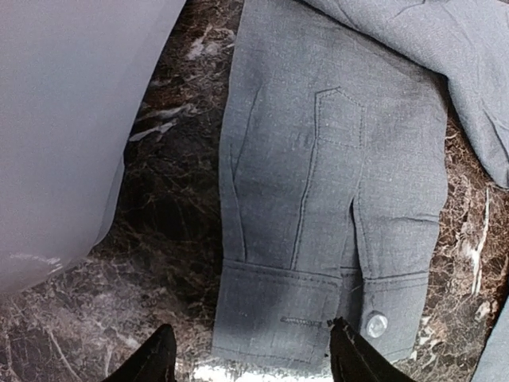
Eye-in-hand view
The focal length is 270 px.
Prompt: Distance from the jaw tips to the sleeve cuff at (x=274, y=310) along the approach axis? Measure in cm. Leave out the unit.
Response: 2.8

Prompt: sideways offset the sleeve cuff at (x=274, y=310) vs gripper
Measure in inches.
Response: 0.4 right

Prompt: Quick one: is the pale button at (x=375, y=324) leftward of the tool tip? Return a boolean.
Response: False

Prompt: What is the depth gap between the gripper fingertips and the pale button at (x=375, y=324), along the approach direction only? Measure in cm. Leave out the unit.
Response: 2.1

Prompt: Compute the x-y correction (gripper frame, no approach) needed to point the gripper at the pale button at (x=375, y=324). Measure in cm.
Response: 6.6 right, then 2.7 down

